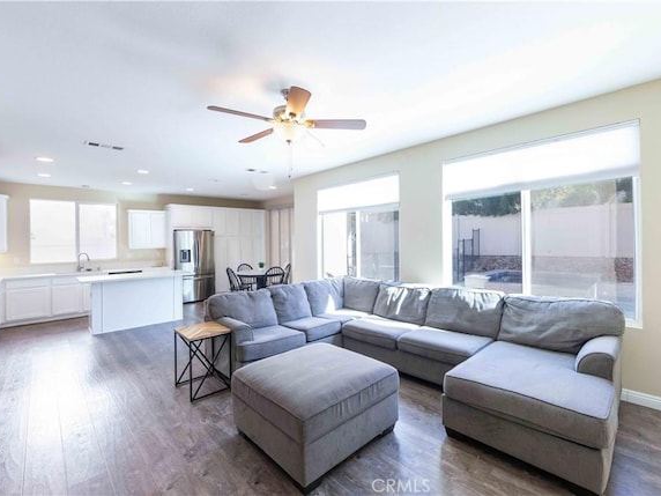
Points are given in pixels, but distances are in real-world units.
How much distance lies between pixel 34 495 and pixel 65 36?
2604 mm

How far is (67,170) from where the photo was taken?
198 inches

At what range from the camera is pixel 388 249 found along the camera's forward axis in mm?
4727

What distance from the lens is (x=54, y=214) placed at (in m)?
6.33

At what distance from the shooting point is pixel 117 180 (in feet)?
19.4

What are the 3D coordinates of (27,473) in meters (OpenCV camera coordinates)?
(-1.83, 1.37, 1.96)

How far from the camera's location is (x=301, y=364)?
7.37 feet

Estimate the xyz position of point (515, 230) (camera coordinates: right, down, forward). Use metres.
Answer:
(1.99, -0.18, 3.35)

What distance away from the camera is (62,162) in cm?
456

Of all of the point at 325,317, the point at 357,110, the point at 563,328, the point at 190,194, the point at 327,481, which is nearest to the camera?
the point at 327,481

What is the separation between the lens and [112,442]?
7.37 feet

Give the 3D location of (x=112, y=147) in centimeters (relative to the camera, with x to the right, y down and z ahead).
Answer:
(-265, -122, 394)

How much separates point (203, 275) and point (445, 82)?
6.71 m

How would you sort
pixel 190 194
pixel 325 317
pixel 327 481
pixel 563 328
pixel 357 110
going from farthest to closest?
pixel 190 194 → pixel 325 317 → pixel 357 110 → pixel 563 328 → pixel 327 481

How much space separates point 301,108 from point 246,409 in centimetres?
219

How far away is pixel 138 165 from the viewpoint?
15.9ft

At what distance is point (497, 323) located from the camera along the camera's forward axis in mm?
2962

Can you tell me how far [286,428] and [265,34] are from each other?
2.30 metres

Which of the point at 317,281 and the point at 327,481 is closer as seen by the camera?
the point at 327,481

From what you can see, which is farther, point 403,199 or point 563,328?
point 403,199

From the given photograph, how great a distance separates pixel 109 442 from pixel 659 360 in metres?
4.23

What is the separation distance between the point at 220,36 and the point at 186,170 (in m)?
3.68

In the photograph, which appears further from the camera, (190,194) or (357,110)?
(190,194)
